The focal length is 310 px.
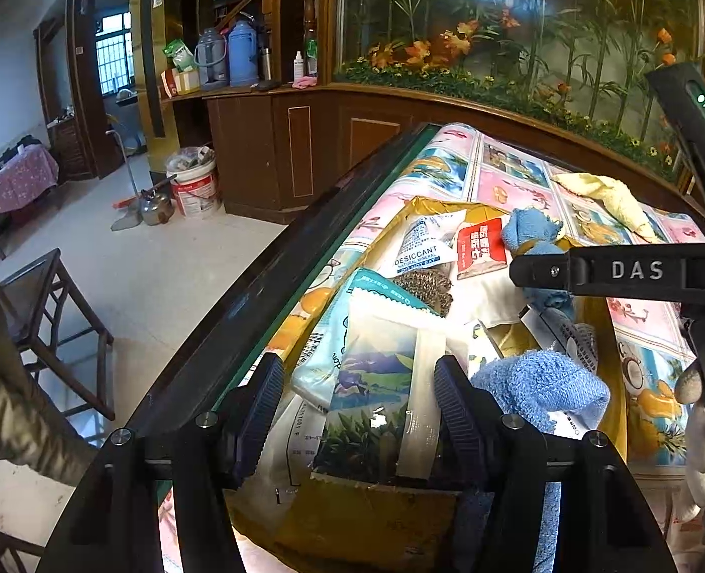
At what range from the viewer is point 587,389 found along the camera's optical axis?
0.311 ft

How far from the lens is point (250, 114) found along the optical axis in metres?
1.227

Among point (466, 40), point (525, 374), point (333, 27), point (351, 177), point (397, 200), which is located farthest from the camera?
point (333, 27)

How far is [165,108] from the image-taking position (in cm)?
139.8

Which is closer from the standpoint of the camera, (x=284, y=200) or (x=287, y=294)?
(x=287, y=294)

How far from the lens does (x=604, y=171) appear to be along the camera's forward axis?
92.5 cm

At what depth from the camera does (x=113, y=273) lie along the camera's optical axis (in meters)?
1.315

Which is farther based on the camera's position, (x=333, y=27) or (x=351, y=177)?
(x=333, y=27)

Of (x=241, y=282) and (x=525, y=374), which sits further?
(x=241, y=282)

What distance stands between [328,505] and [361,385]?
5.3 cm

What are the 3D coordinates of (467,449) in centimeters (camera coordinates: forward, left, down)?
(7.3, -3.1, 4.5)

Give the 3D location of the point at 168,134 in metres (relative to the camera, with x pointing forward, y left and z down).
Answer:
(1.535, 1.169, -0.958)

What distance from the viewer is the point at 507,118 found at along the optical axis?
99.0 cm

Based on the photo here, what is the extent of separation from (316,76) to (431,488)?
1504mm

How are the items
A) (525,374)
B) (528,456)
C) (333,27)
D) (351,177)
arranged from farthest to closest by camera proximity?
(333,27) → (351,177) → (525,374) → (528,456)

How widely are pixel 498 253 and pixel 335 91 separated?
4.249 ft

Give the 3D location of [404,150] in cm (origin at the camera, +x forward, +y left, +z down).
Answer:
(46.4, -8.4, -22.1)

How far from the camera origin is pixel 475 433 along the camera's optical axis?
0.072m

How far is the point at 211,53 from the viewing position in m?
1.102

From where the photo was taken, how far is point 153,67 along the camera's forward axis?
1220 millimetres

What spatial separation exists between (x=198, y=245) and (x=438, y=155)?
141.2 centimetres

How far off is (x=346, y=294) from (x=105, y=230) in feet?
7.460

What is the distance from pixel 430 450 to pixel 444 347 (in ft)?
0.157
